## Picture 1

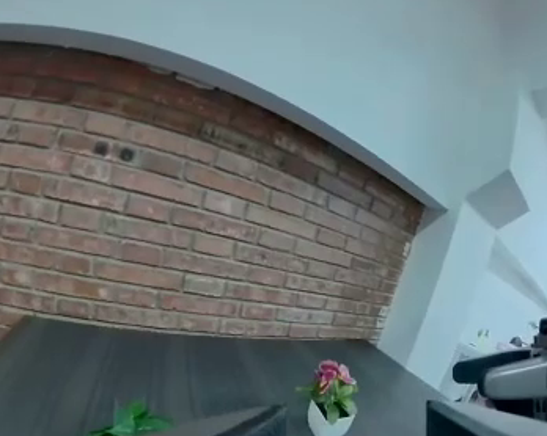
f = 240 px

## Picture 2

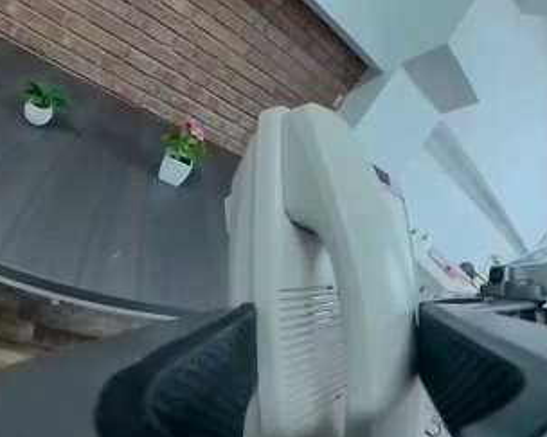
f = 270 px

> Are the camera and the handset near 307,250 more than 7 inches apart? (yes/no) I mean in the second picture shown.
No
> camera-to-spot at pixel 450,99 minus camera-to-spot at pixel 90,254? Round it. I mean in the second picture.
Taking the spot at pixel 90,254 as the reference, the spot at pixel 450,99 is farther away by 23 inches.
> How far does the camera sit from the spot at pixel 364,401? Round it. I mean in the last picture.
Seen from the camera, the spot at pixel 364,401 lies at a depth of 3 inches.
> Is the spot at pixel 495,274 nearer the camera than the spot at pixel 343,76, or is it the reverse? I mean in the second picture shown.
Of the two, the spot at pixel 495,274 and the spot at pixel 343,76, the one nearest the camera is the spot at pixel 495,274.
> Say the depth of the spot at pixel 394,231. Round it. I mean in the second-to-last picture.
The camera sees the spot at pixel 394,231 at a depth of 35 inches.
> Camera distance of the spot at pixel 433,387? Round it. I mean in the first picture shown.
From the lens, the spot at pixel 433,387 is about 20 inches away.
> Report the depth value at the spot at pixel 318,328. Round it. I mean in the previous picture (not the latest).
From the lens, the spot at pixel 318,328 is about 32 inches away.
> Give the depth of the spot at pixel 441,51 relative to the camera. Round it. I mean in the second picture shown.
The spot at pixel 441,51 appears at a camera distance of 30 inches.
